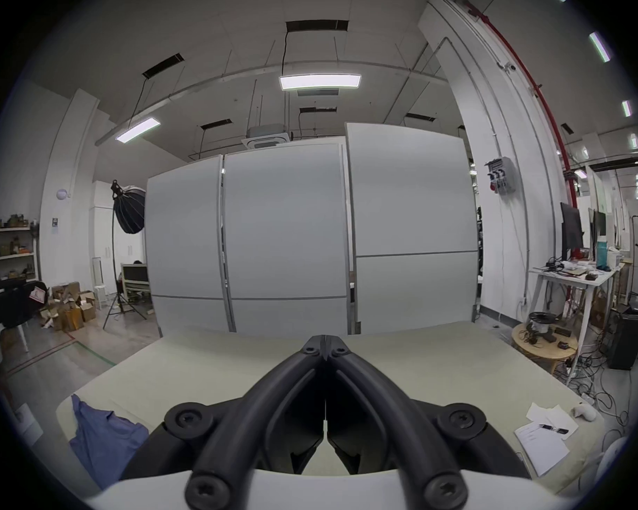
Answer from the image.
How far does the camera sit from point [222, 284], in m? Tell me briefly. Roughly 1.49m.
Estimate the distance from the camera to point [465, 362]. [m] Tell me briefly. 0.64m, roughly.
depth from camera for point [423, 121]
[m] Tell me briefly. Looks like 5.76m.
What's the depth of point [169, 272] in this frame, in m? Answer in a sentence. The camera is 1.51m from point [169, 272].
Which lies at the greater depth: point [180, 395] or point [470, 173]? Answer in a sentence. I think point [470, 173].
